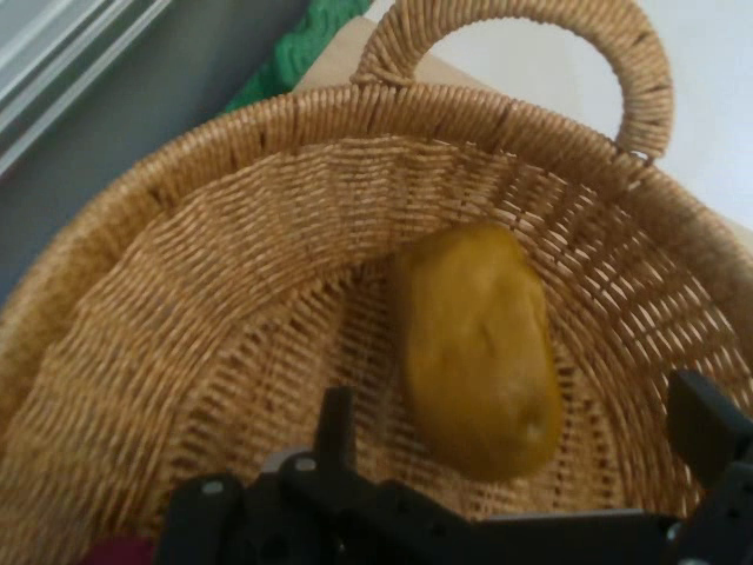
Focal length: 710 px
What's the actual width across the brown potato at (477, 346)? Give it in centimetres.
~5.5 cm

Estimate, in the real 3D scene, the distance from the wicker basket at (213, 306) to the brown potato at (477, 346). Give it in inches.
~4.0 in

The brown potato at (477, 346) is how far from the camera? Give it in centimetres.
~25.2 cm

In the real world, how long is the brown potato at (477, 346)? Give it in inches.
~3.8 in

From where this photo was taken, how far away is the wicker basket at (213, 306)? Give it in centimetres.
~27.4 cm

